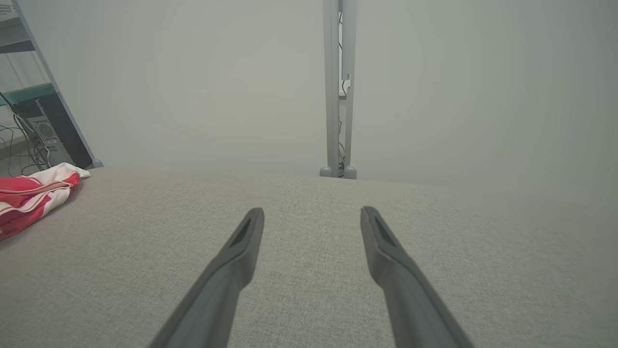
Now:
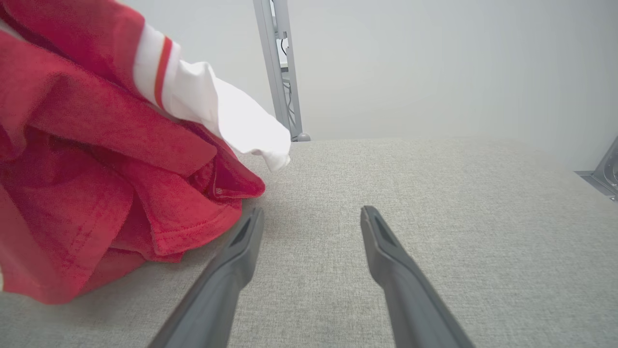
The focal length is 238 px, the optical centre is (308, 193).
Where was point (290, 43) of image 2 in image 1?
[352, 83]
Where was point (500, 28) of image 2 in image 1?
[566, 86]
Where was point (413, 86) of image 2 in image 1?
[469, 132]
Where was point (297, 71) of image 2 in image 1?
[354, 107]
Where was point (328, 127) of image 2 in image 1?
[376, 163]
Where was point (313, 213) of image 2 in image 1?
hidden
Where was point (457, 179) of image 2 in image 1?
[528, 244]
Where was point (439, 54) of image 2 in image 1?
[499, 105]
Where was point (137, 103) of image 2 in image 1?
moved
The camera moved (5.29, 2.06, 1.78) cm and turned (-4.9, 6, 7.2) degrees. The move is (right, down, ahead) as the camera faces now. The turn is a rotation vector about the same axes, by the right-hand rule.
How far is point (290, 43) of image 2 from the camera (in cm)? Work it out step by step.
In image 1: (352, 83)
Lens distortion: small
Corrected for the turn = (352, 83) rotated by (4.9, -6, -7.2) degrees = (312, 55)
Parallax in x = 312 - 290 = 22 px
Pixels from centre = 312 - 308 = 4 px
Depth = (focal length * move right - pixels from centre * move ahead) / parallax = (238 * 5.29 - 4 * 1.78) / 22 = (1259.02 - 7.12) / 22 = 1251.9 / 22 = 56.9 cm
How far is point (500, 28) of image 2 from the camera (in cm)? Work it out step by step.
In image 1: (566, 86)
Lens distortion: too large to triangulate
Estimated depth ~ 50.7 cm
